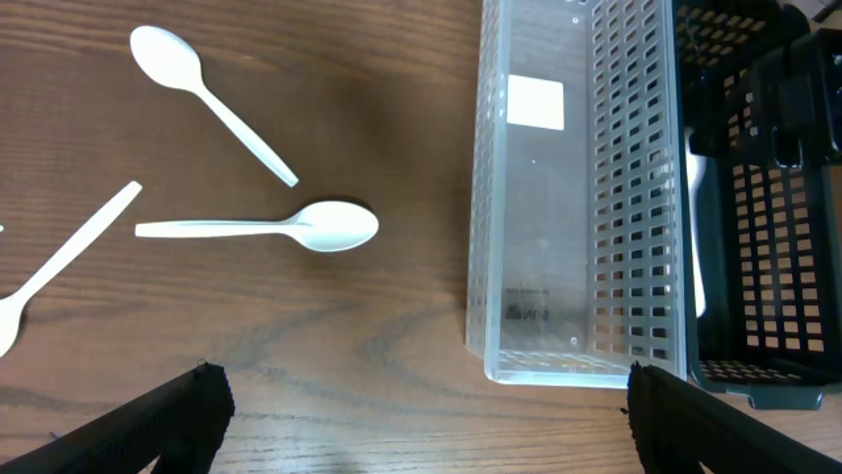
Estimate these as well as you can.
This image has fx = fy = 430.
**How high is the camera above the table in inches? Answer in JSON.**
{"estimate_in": 12.7}

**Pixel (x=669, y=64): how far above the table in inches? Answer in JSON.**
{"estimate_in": 3.6}

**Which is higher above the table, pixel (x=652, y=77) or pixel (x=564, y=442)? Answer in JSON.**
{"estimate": "pixel (x=652, y=77)"}

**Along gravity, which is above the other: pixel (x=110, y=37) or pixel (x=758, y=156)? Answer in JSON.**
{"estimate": "pixel (x=758, y=156)"}

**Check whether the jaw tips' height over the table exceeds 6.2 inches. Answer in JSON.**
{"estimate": true}

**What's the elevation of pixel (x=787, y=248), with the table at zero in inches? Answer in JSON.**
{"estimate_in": 2.3}

